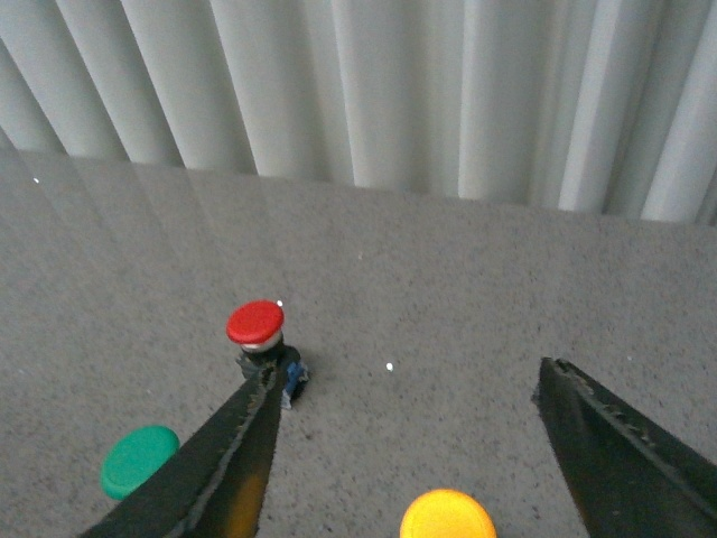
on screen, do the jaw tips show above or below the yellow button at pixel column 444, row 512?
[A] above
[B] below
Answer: A
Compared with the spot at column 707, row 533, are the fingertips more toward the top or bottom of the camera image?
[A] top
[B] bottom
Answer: A
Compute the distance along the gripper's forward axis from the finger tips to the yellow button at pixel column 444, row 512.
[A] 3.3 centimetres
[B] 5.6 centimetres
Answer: A
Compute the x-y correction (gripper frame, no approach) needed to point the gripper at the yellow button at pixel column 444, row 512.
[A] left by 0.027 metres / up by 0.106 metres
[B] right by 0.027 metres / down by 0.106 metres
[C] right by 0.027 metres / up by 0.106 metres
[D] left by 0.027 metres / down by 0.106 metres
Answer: B
